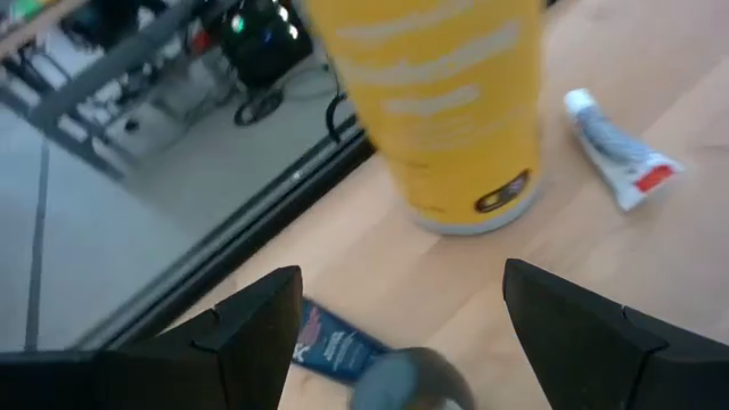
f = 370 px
- In gripper-forward terms, how far away is the dark tube from the tips (inches)? Round it. Tell me briefly.
- That'd be 3 inches.
- What's the planar correction from the current tool axis to the dark tube (inches)? Round it. Reply in plain English.
- 1 inch left and 4 inches down in the gripper's own frame.
